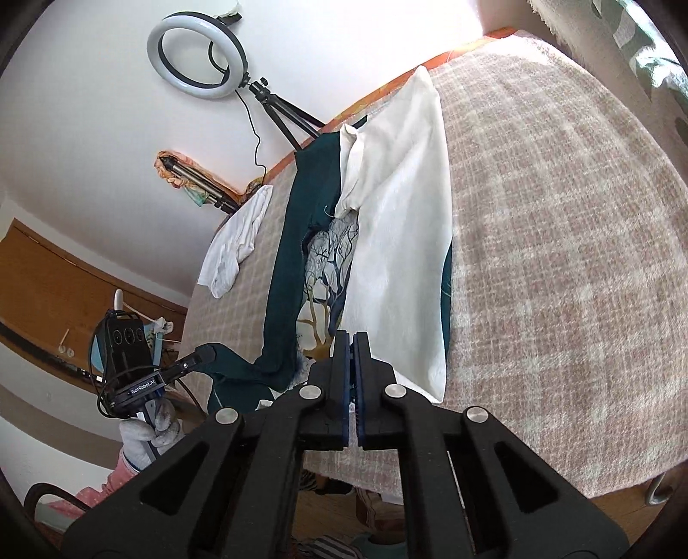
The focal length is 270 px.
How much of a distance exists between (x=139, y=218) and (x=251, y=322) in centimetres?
104.3

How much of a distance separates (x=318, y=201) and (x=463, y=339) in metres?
0.273

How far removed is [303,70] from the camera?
0.448 m

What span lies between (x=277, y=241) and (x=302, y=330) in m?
0.211

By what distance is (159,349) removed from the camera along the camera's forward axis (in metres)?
0.945

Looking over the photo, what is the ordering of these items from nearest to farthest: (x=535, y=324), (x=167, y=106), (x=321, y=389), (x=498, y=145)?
(x=321, y=389)
(x=535, y=324)
(x=498, y=145)
(x=167, y=106)

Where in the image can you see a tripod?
(196, 56)

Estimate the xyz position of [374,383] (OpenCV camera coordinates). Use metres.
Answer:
(0.010, 0.039, 0.086)

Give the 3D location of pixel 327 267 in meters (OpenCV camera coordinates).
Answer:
(-0.021, -0.004, 0.315)

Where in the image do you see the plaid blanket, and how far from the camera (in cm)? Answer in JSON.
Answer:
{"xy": [559, 215], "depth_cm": 15.2}

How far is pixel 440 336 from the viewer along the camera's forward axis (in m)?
0.184

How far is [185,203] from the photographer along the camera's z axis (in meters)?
0.878

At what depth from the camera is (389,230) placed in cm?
26.6

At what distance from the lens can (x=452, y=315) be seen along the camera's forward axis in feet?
0.620

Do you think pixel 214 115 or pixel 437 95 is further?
pixel 214 115

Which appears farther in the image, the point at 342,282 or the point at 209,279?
the point at 209,279

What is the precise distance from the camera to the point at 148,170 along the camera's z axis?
2.299 ft

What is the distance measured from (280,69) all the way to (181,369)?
0.586 meters

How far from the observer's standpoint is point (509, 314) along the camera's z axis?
0.158 meters
